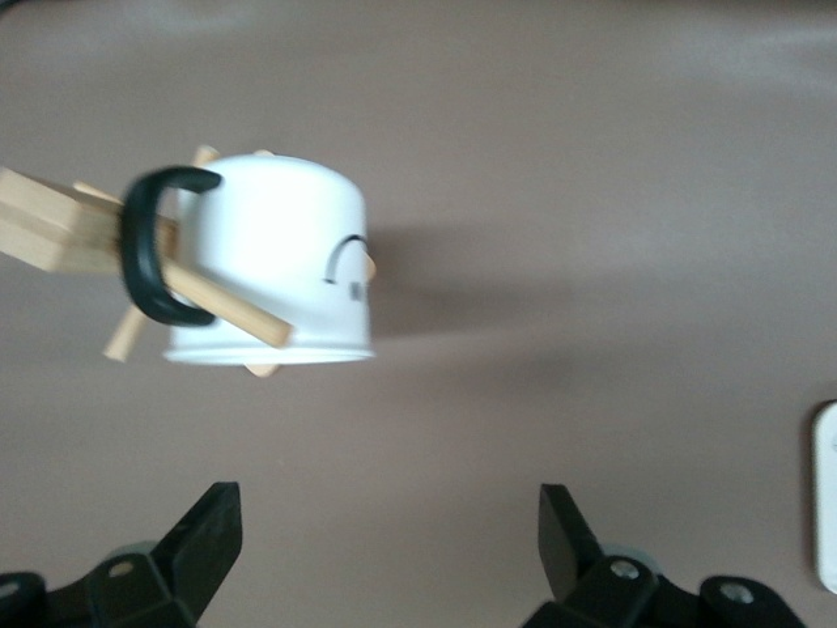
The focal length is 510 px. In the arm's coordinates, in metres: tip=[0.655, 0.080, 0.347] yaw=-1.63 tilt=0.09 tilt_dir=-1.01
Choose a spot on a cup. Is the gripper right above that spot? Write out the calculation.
Cup: at (281, 262)
Spot straight below the gripper: (388, 368)
Offset right in the image ≈ -0.044 m
Offset up in the image ≈ 0.086 m
Image right, in the arm's axes = (cos(yaw), sin(yaw)) = (cos(-1.63), sin(-1.63)) = (-0.059, -0.998)
Image up, in the arm's axes = (-sin(yaw), cos(yaw)) = (0.998, -0.059)
Move = offset right × image right + offset up × image up = -0.044 × (-0.059, -0.998) + 0.086 × (0.998, -0.059) = (0.088, 0.039) m
New position = tip + move = (0.655, 0.080) + (0.088, 0.039) = (0.743, 0.119) m
Distance to move = √(0.088² + 0.039²) = 0.096 m
Lined up (within 0.02 m)? 0.096 ≥ 0.02, so no
